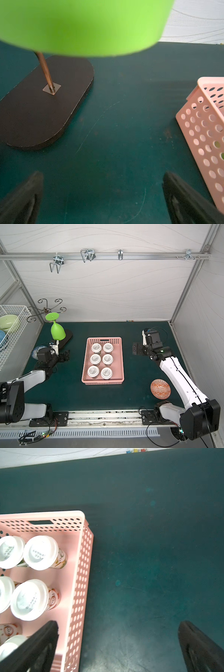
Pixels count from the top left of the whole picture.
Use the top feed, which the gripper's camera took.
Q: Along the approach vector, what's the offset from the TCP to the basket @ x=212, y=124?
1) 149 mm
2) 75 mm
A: 2
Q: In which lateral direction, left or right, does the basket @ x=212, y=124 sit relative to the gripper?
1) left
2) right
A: 2
